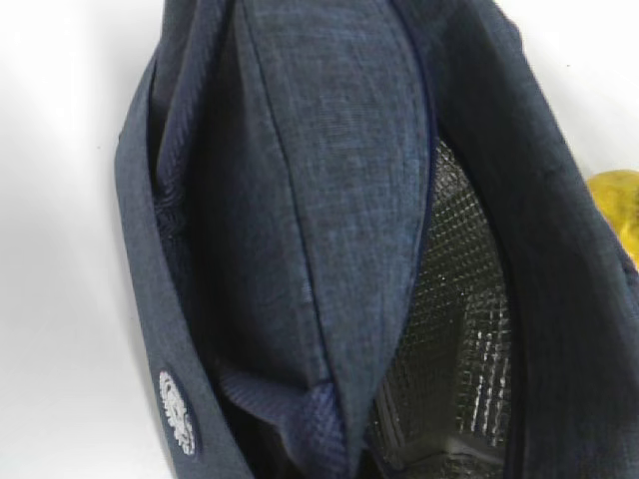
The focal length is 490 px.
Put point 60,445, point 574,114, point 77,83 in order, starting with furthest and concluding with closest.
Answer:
point 574,114
point 77,83
point 60,445

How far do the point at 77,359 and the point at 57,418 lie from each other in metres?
0.030

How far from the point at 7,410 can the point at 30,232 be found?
0.311 ft

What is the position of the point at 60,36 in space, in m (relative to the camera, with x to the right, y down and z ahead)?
(-0.167, -0.121, 0.320)

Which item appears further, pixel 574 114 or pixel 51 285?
pixel 574 114

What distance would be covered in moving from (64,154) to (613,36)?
51.8 cm

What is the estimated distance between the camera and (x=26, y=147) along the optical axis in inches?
11.52

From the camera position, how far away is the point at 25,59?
30.8 centimetres

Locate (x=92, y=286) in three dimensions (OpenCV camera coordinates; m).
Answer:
(-0.129, 0.036, 0.281)

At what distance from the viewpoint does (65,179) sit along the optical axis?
0.294 meters

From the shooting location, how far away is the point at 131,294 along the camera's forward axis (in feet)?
0.937

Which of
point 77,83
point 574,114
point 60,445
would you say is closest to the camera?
point 60,445

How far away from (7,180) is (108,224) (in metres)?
0.060

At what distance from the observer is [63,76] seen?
0.313 m

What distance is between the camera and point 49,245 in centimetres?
28.0

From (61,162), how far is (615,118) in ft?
1.535

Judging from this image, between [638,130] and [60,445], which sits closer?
[60,445]

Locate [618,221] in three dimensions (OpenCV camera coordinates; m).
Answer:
(0.211, -0.002, 0.350)

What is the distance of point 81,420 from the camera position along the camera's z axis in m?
0.259

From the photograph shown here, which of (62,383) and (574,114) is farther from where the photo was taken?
(574,114)

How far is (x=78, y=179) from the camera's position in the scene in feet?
0.972

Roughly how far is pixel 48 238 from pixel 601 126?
459 mm

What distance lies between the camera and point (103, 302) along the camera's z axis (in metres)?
0.280
